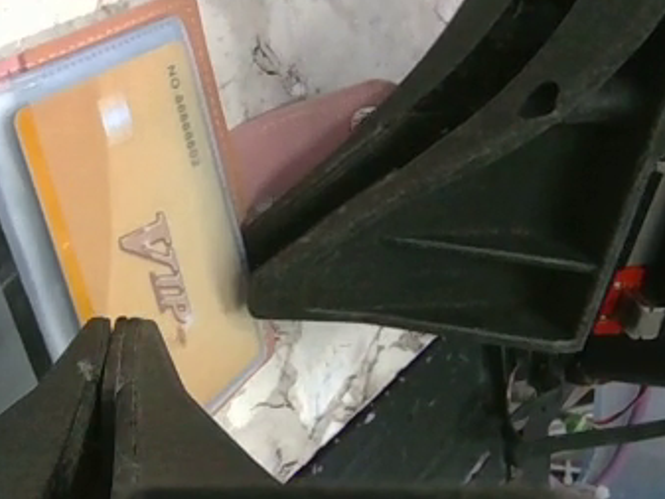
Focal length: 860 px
**Which lies at a shorter distance from the camera: the spot at pixel x=14, y=111 or the spot at pixel x=330, y=430?**
The spot at pixel x=14, y=111.

**Which of the spot at pixel x=14, y=170 and the spot at pixel x=604, y=194 is the camera farther from?**
The spot at pixel x=604, y=194.

**Using depth, how far is the spot at pixel x=137, y=348 from the spot at pixel x=14, y=111?**
About 6.2 cm.

**is the spot at pixel x=32, y=279 behind the spot at pixel x=137, y=348 depth-wise**
Yes.

**Tell me the distance between the camera and the spot at pixel x=366, y=330.**
About 29.8 cm.

